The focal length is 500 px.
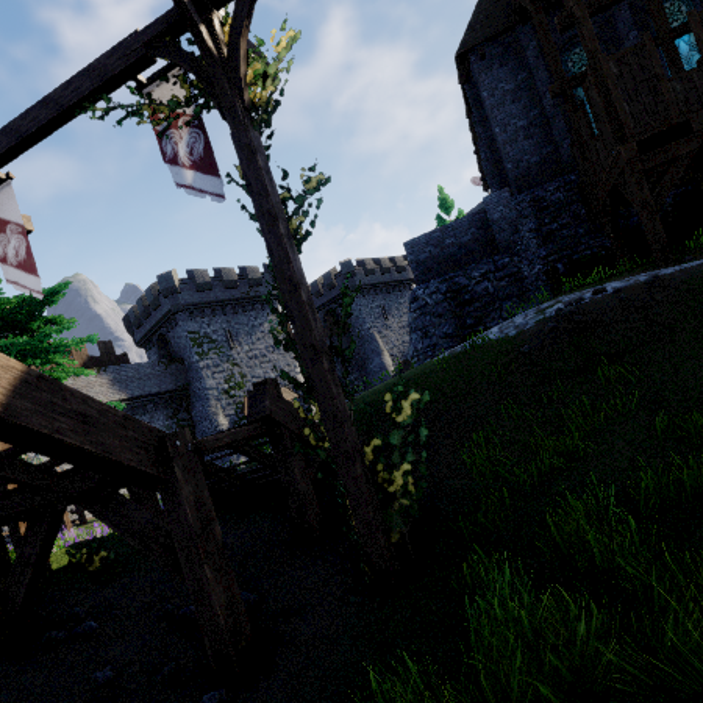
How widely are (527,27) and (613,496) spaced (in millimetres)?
19525

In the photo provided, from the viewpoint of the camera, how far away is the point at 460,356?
450 inches

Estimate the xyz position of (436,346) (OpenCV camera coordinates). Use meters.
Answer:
(3.13, -0.13, 18.51)

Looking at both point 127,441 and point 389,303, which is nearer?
point 127,441

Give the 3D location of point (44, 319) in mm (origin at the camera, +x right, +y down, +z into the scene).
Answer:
(-7430, -735, 12054)

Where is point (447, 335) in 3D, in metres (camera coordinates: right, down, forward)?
(3.53, -0.53, 18.54)

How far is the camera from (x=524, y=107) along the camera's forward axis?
20.0 metres

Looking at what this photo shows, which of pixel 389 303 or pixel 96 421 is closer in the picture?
pixel 96 421

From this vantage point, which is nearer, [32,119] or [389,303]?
[32,119]

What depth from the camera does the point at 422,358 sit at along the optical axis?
1877cm

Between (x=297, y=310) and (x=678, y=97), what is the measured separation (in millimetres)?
11505

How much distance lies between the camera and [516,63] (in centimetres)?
2009

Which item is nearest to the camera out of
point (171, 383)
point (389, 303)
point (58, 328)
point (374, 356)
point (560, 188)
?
point (58, 328)

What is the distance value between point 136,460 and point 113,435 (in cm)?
33

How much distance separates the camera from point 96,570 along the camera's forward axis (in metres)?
7.88

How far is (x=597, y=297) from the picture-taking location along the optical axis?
34.7 ft

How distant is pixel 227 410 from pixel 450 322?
26.9 meters

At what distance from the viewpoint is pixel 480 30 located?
2042 cm

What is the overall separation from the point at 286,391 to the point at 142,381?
40.1ft

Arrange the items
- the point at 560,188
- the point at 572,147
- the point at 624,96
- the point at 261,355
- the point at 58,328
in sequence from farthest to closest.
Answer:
the point at 261,355 → the point at 560,188 → the point at 572,147 → the point at 624,96 → the point at 58,328

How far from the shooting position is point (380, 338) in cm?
5463

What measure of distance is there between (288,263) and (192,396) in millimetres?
36776

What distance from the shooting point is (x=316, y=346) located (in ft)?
19.8
